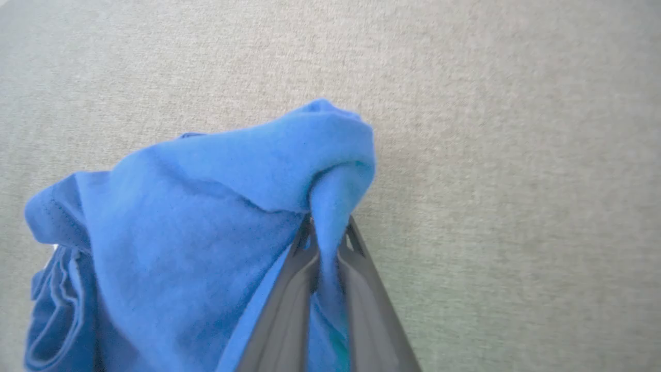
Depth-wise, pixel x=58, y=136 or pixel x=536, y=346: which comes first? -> Pixel x=536, y=346.
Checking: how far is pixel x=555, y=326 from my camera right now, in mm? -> 121 mm.
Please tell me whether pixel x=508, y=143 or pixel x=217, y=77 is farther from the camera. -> Pixel x=217, y=77.
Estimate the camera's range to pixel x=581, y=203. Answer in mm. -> 131 mm.
